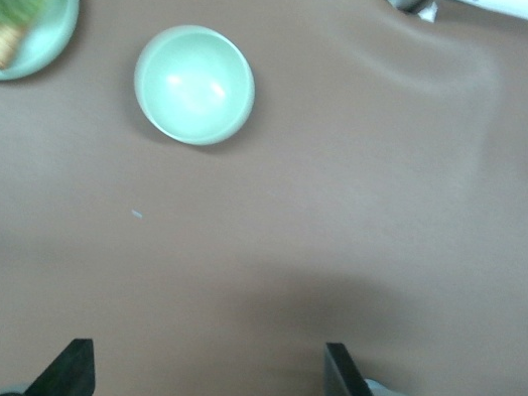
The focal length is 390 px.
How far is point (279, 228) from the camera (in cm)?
53.9
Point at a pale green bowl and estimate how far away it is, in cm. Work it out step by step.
Pixel: (193, 78)
Edges: (150, 41), (238, 129)
Size in pixels = √((238 - 150)² + (129 - 41)²) = 124 px
True size ≈ 14.7 cm
Depth = focal length × true size / size in pixels = 390 × 14.7 / 124 = 46.2 cm
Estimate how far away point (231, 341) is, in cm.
54.3
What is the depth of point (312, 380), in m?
0.561
